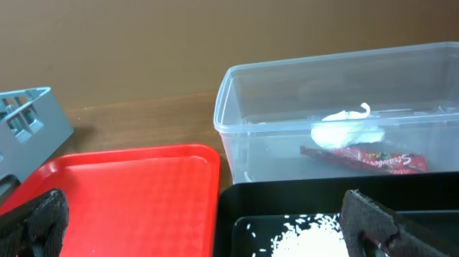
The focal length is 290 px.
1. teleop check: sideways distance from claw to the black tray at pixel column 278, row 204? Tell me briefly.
Best guess: 3.1 inches right.
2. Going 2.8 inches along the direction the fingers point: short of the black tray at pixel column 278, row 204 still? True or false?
True.
